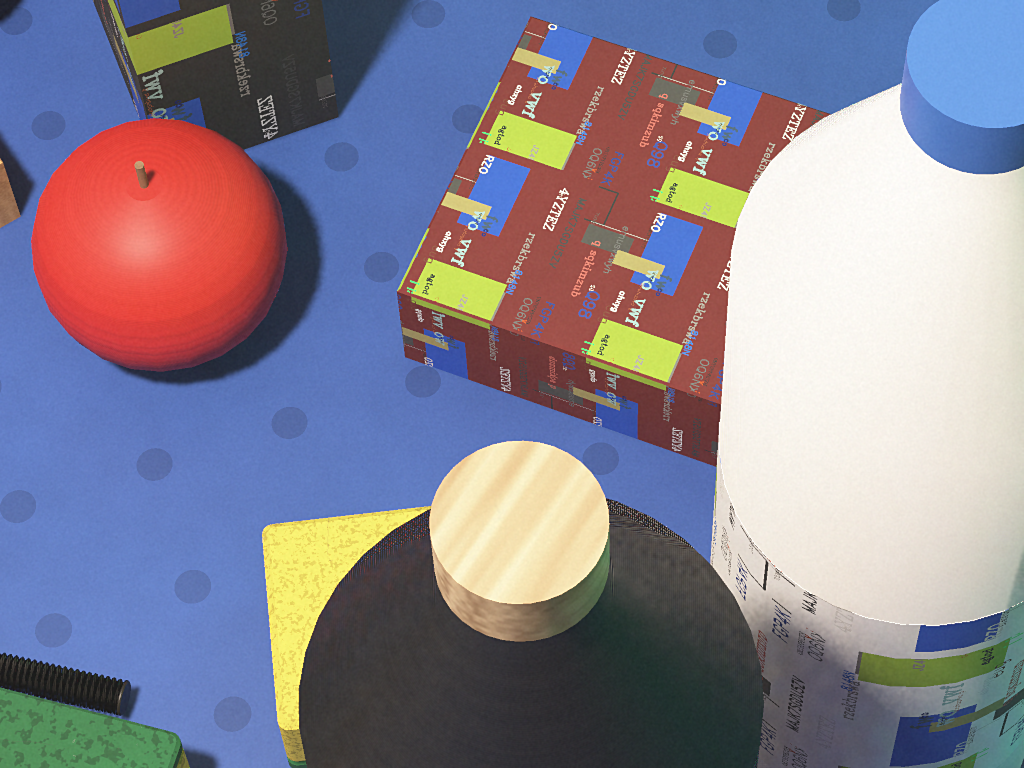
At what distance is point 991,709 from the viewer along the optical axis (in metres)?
0.74

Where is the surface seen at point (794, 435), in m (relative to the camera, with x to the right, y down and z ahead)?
(0.057, 0.010, 0.628)

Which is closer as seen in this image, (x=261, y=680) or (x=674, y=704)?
(x=674, y=704)

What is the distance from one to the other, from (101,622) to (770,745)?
194 millimetres

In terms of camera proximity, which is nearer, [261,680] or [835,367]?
[835,367]

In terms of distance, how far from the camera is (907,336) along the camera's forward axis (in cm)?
59.6

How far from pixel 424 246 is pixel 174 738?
0.15 m

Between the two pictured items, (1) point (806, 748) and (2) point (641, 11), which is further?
(2) point (641, 11)

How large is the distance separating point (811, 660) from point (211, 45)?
0.882ft

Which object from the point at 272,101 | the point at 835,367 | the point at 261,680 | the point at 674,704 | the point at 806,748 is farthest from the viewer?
the point at 272,101

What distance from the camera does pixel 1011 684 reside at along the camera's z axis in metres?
0.73

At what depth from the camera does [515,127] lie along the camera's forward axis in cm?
87.7

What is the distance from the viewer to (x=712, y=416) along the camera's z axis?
2.768 ft

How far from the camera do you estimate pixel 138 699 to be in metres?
0.84

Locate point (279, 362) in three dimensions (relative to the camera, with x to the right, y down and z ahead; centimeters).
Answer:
(-6.6, -0.6, 89.0)

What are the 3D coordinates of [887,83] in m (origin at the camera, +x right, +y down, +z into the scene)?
(0.111, -0.089, 0.927)

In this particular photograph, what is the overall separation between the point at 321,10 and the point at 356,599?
1.080 ft

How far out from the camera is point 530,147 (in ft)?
2.87

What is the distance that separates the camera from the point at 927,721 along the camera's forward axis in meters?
0.73

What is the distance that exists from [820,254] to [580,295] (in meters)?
0.25

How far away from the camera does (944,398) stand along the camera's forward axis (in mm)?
601

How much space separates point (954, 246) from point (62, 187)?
339 millimetres

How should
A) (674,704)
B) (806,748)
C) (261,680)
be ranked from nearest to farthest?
(674,704), (806,748), (261,680)
